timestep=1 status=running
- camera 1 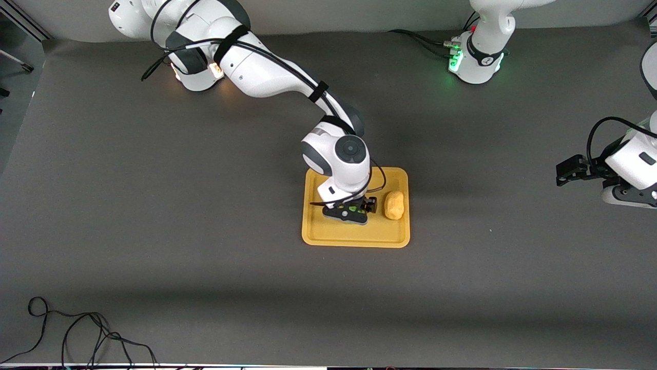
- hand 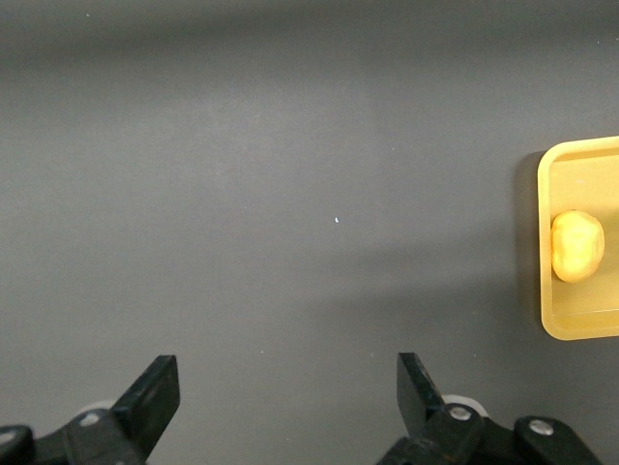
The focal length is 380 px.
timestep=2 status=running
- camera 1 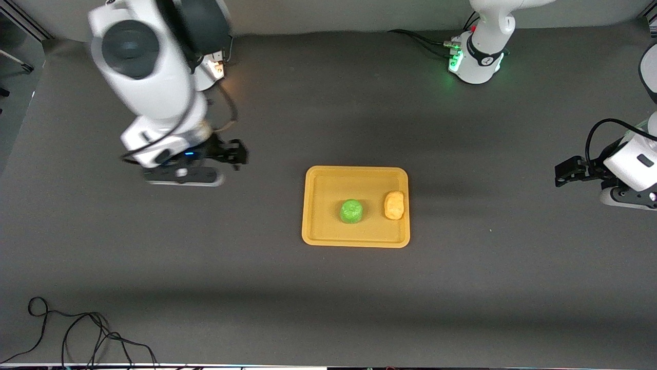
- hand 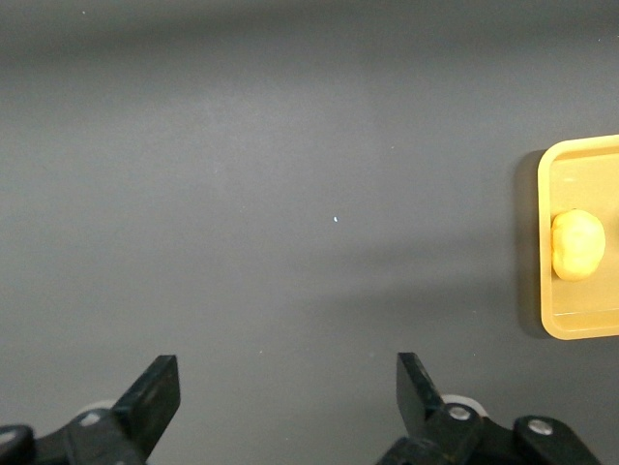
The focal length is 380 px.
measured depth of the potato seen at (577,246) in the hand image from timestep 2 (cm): 45.8
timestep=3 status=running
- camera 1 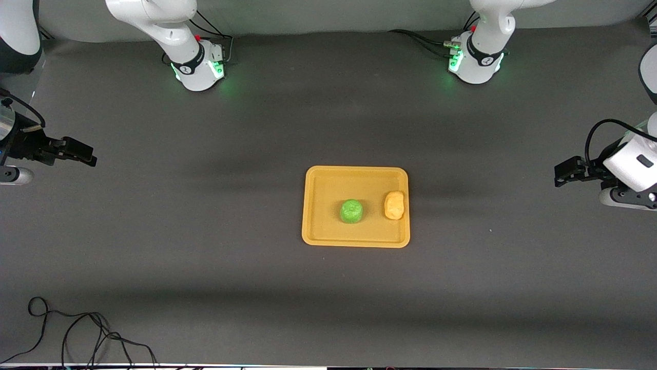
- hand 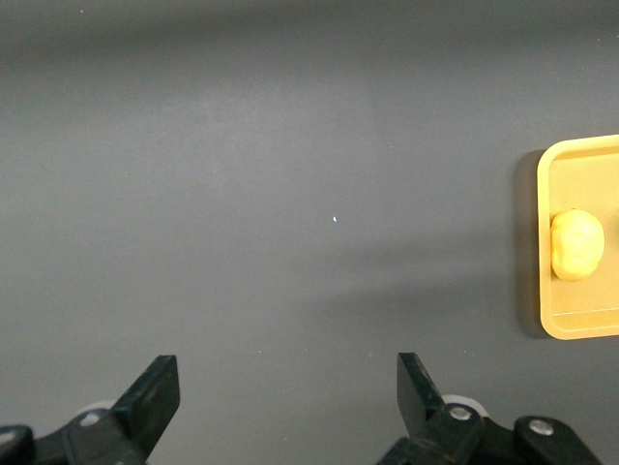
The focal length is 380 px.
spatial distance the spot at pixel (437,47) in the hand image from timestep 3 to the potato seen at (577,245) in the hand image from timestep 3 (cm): 30.2
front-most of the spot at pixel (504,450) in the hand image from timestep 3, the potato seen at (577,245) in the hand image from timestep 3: spot at pixel (504,450) in the hand image from timestep 3
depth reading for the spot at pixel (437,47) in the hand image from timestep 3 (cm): 47.5
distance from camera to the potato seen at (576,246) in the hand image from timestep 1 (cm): 46.1
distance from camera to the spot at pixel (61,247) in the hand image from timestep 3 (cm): 52.4
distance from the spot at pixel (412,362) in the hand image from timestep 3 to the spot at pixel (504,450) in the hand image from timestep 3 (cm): 4.4
